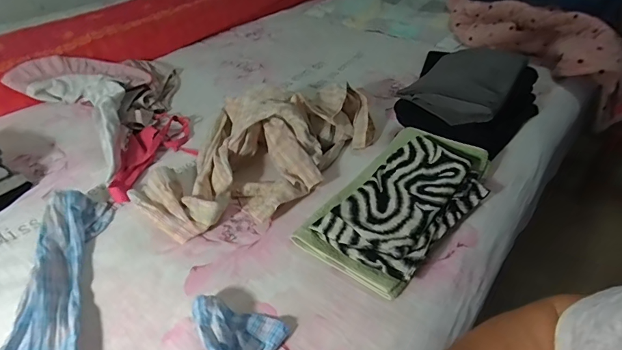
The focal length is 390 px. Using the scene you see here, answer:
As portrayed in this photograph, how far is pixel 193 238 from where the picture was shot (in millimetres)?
609

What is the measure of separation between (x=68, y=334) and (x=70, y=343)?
24mm

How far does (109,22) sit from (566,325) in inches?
50.15

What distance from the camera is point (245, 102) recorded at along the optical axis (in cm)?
78.9

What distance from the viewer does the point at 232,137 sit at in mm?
714

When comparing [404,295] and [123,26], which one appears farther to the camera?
[123,26]

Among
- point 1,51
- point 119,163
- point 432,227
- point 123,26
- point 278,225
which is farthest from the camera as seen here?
point 123,26

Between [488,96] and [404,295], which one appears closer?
[404,295]

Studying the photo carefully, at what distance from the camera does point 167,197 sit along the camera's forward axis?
638 millimetres

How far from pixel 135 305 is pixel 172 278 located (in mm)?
57

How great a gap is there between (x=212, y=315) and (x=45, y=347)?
20.0cm

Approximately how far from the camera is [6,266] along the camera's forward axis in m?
0.576

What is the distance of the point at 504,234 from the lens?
66.0cm

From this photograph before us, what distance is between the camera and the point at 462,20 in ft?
3.777

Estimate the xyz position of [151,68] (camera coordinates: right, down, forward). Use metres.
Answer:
(-0.429, -0.286, 1.055)

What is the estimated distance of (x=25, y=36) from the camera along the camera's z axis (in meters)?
1.101

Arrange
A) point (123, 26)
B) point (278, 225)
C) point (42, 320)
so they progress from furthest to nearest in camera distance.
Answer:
point (123, 26) → point (278, 225) → point (42, 320)

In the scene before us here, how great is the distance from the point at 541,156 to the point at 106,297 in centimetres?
92.6

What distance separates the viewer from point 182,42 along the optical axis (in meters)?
1.285

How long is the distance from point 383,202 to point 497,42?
0.821 m

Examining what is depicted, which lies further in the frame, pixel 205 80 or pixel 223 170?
pixel 205 80

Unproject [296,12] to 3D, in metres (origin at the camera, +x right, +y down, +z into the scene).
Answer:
(-0.055, -0.603, 1.459)

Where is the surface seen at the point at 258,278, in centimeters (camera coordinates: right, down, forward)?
(-7.5, 14.7, 55.7)
